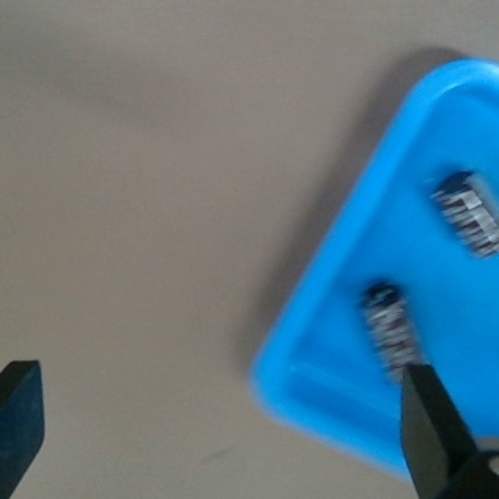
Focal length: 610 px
will need to grip the electrolytic capacitor @ (463, 197), how wide is it
Answer in cm. Round it. Answer: 3
Work out how far the electrolytic capacitor @ (463, 197) is from the camera's viewpoint. Answer in cm. Round it. Answer: 35
Longest side of the electrolytic capacitor @ (463, 197) — how long? Answer in cm. Round it. Answer: 5
